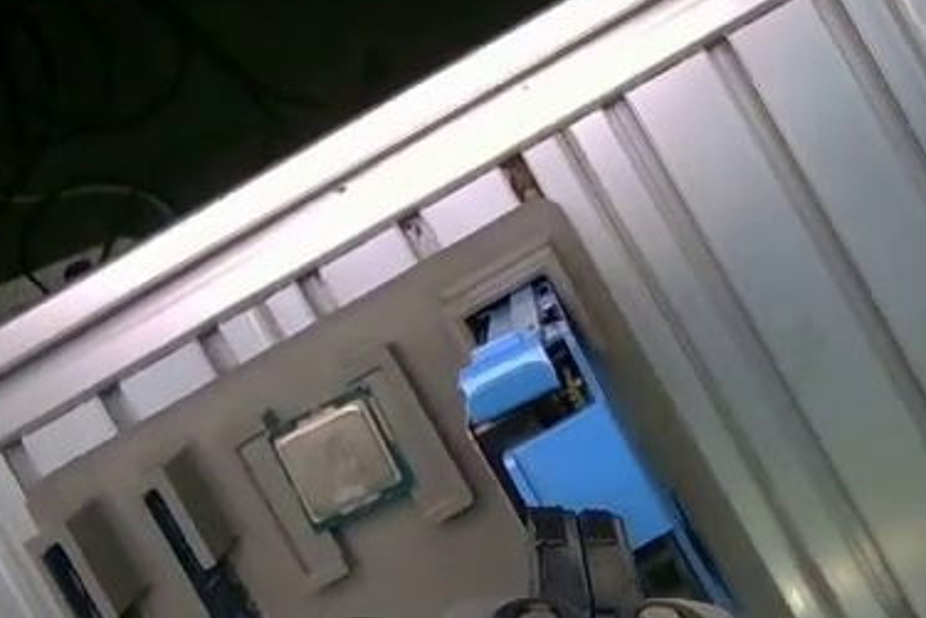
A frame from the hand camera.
<question>I'd like to know the width of the processor chip. Answer in a sentence.</question>
<answer>The processor chip has a width of 3.3 cm.</answer>
<question>How far is the processor chip from me, looking through this camera? Answer in a sentence.</question>
<answer>As far as I can tell, the processor chip is 31.4 cm from the camera.</answer>
